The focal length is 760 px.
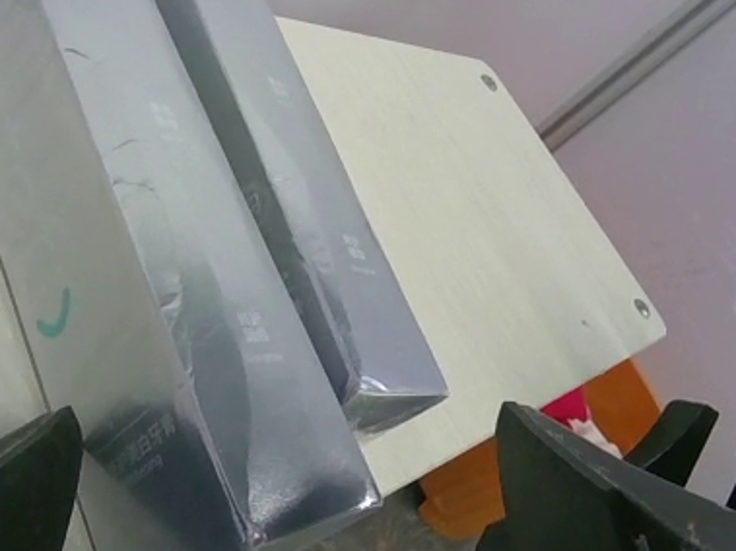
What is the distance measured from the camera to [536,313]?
34.4cm

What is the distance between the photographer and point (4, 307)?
0.533 ft

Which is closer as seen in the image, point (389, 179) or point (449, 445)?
point (449, 445)

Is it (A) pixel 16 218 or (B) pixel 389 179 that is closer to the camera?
(A) pixel 16 218

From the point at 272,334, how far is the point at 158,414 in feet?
0.09

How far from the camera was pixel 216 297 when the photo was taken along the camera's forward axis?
141 millimetres

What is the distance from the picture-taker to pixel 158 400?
0.439ft

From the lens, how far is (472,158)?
393mm

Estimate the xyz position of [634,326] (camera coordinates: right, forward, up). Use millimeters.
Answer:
(139, 413, -28)

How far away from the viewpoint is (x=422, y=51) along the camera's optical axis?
0.43 m

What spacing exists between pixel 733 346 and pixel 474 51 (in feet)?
1.30

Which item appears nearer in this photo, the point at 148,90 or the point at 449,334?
the point at 148,90

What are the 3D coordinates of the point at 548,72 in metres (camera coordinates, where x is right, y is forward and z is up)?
(0.178, 0.796, 0.202)

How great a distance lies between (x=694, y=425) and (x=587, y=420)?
515mm

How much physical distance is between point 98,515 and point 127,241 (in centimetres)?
5.4

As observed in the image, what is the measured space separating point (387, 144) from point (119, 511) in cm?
22.8

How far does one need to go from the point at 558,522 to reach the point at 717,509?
25 mm

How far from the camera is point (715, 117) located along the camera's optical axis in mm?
804

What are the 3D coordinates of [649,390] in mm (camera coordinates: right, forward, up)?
(300, 840, -125)

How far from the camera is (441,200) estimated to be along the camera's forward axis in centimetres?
34.1

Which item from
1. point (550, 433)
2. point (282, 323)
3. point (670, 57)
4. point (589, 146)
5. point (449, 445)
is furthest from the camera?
point (589, 146)

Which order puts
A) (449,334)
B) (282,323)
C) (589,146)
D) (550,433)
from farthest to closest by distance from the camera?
(589,146), (449,334), (282,323), (550,433)

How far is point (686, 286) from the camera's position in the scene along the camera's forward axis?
2.704 ft
